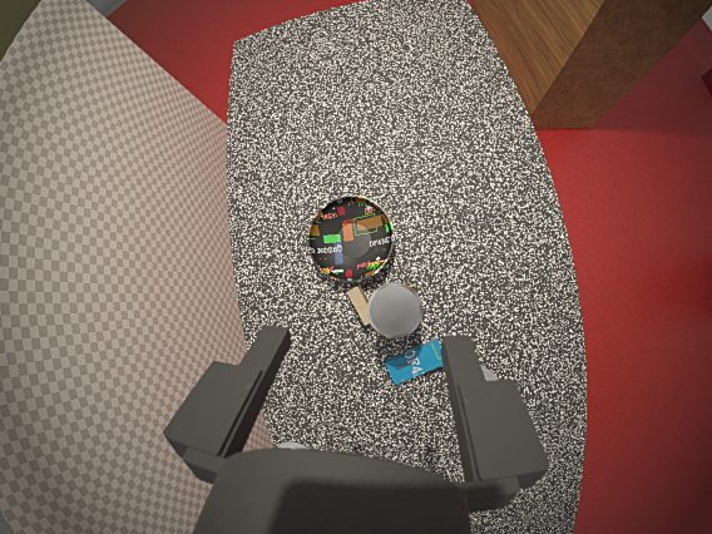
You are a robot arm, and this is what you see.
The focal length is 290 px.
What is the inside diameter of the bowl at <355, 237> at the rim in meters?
0.128 meters
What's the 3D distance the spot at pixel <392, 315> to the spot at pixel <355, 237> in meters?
0.176 meters
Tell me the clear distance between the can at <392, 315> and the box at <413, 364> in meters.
0.041 meters
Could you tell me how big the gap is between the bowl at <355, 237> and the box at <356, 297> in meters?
0.007 meters
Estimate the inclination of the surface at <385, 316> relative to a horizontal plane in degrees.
0°
